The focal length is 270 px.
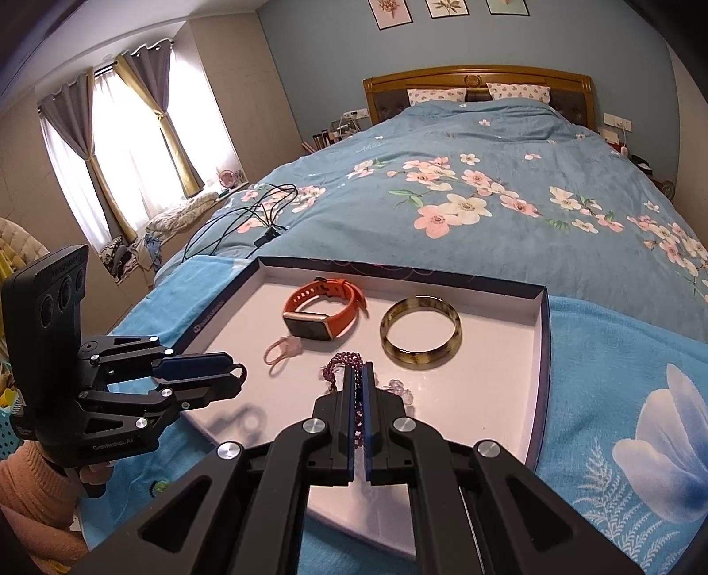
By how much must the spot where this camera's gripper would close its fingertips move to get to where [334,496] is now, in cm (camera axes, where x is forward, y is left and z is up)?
(0.1, 1.4, -7.5)

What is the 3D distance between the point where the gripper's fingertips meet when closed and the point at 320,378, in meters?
0.074

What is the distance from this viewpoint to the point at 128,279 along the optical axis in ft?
4.770

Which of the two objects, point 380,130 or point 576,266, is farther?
point 380,130

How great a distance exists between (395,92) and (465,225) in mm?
1954

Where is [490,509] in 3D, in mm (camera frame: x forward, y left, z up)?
(46, -33, -49)

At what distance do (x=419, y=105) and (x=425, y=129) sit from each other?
2.168 feet

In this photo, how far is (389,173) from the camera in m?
0.575

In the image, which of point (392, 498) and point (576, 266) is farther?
point (576, 266)

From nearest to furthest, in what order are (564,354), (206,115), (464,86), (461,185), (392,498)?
(392,498), (564,354), (461,185), (464,86), (206,115)

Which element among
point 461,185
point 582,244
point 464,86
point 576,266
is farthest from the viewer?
point 464,86

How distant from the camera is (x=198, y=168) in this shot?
1977mm

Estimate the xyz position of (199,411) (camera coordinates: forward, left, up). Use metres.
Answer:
(0.197, 0.136, -0.092)

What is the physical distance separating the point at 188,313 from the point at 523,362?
36.2 cm

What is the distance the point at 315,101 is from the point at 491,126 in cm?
183.5

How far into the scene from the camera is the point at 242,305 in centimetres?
29.2

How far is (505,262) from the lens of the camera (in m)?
0.334

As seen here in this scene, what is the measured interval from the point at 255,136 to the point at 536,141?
227.7 centimetres

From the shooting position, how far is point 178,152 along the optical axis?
174.2 centimetres

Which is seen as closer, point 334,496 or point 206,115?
point 334,496

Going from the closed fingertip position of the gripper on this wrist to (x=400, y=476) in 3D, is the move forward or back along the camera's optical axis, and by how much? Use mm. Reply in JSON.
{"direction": "back", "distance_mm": 64}

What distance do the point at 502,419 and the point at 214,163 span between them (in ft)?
9.380

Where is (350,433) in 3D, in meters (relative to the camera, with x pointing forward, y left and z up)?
(0.080, 0.002, -0.041)

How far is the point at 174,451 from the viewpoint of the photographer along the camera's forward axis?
170mm

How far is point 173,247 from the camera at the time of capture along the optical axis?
68.64 inches

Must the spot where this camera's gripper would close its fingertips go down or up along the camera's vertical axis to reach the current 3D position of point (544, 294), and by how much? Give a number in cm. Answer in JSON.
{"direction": "up", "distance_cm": 4.5}

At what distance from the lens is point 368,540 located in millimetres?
93
